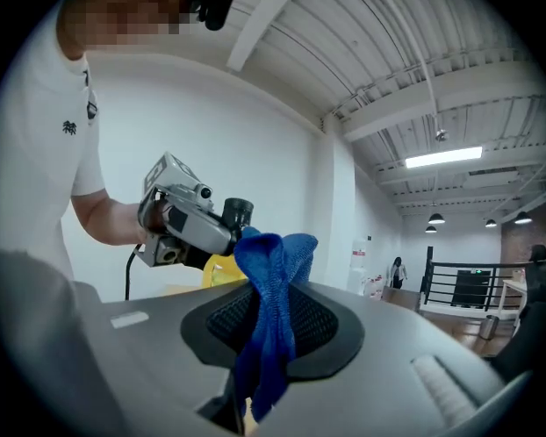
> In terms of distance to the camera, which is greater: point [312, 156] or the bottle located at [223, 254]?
Point [312, 156].
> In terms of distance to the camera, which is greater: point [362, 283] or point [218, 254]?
Point [362, 283].
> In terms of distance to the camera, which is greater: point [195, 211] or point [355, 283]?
Point [355, 283].
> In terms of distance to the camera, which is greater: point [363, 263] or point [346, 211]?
Point [363, 263].
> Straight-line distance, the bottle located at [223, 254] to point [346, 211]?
159 cm.
